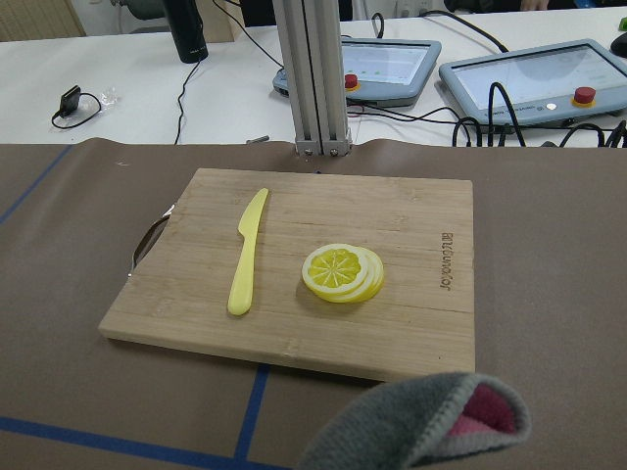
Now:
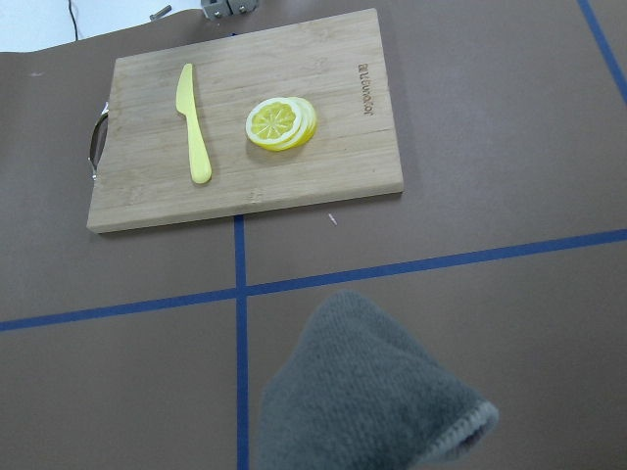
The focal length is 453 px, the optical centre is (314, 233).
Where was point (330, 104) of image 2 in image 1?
[402, 266]
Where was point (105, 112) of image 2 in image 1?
[168, 213]
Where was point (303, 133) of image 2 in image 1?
[364, 290]
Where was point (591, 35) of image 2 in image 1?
out of view
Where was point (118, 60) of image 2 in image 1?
[200, 169]
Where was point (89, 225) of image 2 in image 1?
[101, 327]
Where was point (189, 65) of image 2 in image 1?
[265, 190]
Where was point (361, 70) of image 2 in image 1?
[444, 239]
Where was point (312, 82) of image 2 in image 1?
[387, 238]
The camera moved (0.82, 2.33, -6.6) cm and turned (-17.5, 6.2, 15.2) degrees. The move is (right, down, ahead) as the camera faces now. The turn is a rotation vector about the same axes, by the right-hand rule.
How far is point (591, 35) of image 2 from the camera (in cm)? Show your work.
Same point in image 1: out of view, so can't triangulate
Estimated depth ≈ 47.2 cm
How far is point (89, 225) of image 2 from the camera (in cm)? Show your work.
Same point in image 1: (101, 327)
Lens distortion: small
With the camera's turn undone = (101, 327) rotated by (17.5, -6.2, -15.2) degrees = (62, 250)
Disparity in x = 62 - 89 = -27 px
Pixels from centre = 62 - 314 = -252 px
Depth = (focal length × move right - pixels from centre × move ahead) / disparity = (453 × 0.82 - (-252) × (-6.6)) / (-27) = (371.46 - 1663.2) / (-27) = -1291.74 / (-27) = 47.8 cm
